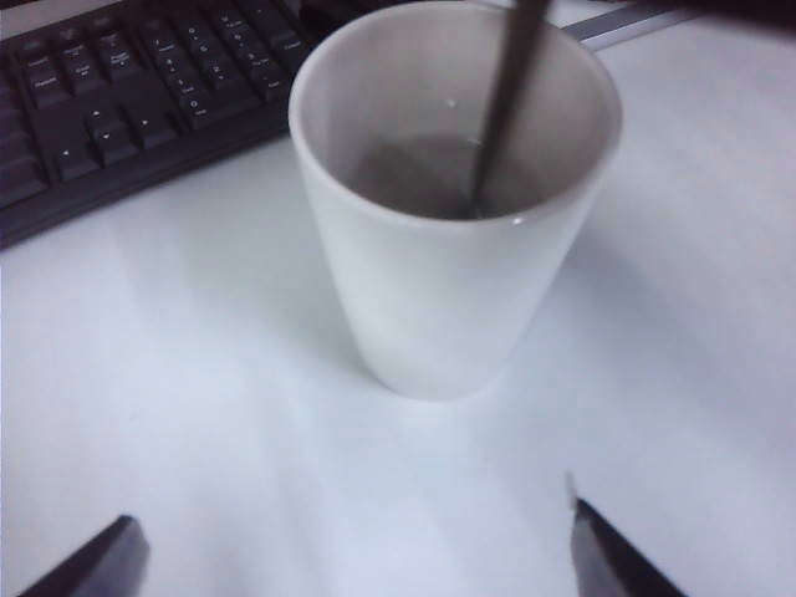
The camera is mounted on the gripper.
Would the NumPy slice img[:, :img.shape[1] // 2] include the part of the keyboard @ (x=136, y=93)?
yes
The keyboard @ (x=136, y=93) lands on which side, right or left, if the image is flipped side-to-side?
right
